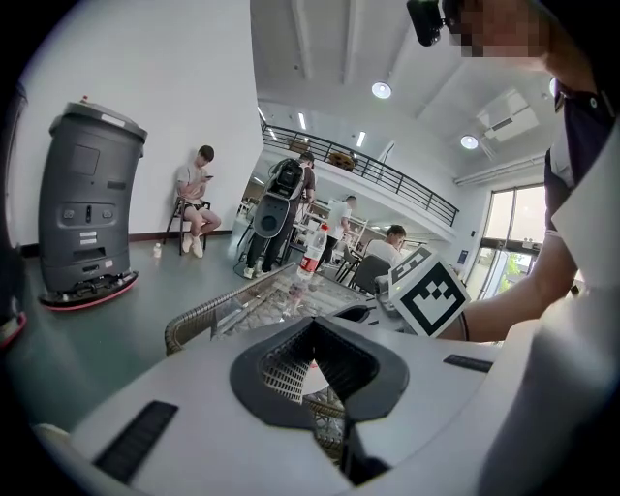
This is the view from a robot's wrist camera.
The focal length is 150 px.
deeper of the point at x=209, y=305 and the point at x=224, y=171: The point at x=224, y=171
the point at x=191, y=245 vs the point at x=432, y=191 nearer: The point at x=191, y=245
the point at x=277, y=149 rearward offset from the point at x=177, y=287: 315 centimetres
